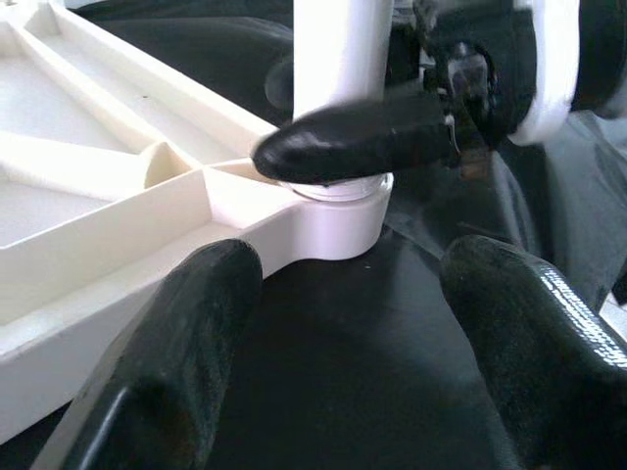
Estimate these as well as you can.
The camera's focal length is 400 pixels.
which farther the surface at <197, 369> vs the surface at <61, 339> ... surface at <61, 339>
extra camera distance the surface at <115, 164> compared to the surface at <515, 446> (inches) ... 3.9
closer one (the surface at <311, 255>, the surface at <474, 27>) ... surface at <474, 27>
